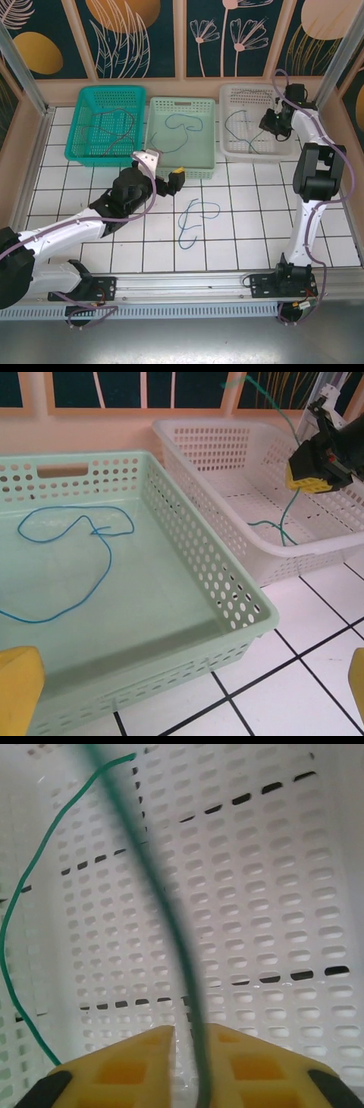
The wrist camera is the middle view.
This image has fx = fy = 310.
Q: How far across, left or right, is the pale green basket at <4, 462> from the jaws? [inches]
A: left: 9.5
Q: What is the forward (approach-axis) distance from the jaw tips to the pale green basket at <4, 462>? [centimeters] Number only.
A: 32.8
